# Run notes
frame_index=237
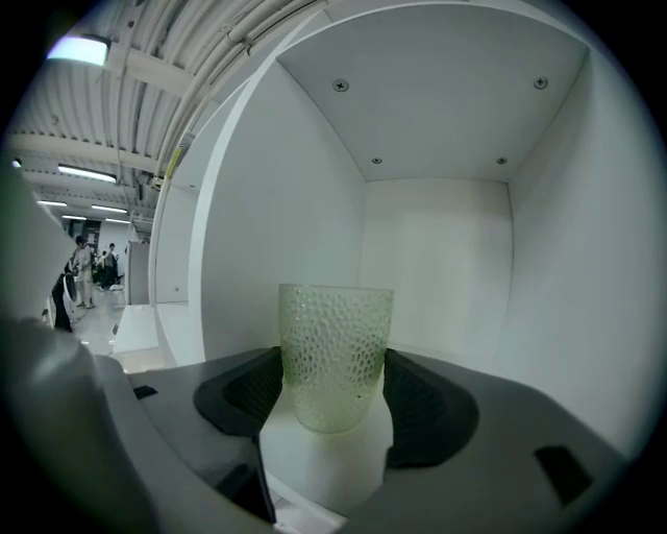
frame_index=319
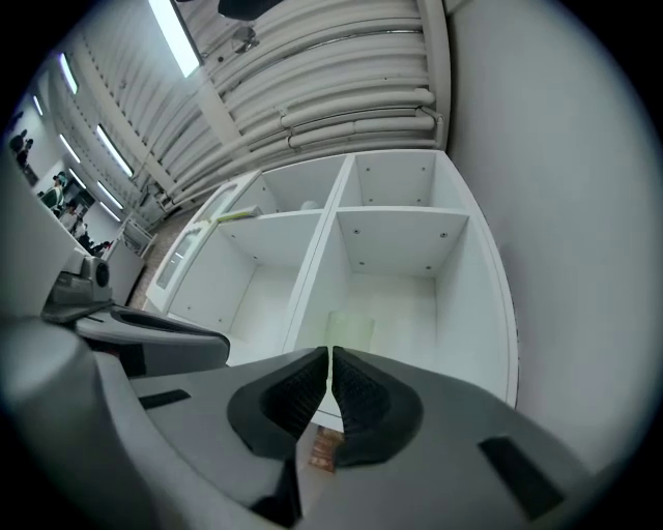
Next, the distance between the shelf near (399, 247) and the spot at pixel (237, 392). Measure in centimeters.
36.8 cm.
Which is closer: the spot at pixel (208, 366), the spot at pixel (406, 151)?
The spot at pixel (208, 366).
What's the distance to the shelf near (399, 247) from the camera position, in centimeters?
34.5 cm.
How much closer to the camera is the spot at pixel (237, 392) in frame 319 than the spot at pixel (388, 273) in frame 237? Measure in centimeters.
21.1 cm.
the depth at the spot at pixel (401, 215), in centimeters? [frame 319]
26.9 cm.
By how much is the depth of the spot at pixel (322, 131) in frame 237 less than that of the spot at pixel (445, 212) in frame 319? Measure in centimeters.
9.2 cm.
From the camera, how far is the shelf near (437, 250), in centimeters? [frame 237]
22.5 cm.
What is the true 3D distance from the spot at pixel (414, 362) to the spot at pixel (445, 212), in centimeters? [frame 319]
34.3 cm.
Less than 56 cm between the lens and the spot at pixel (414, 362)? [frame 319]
Yes.
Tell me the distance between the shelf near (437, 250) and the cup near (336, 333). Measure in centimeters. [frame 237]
23.1 cm.
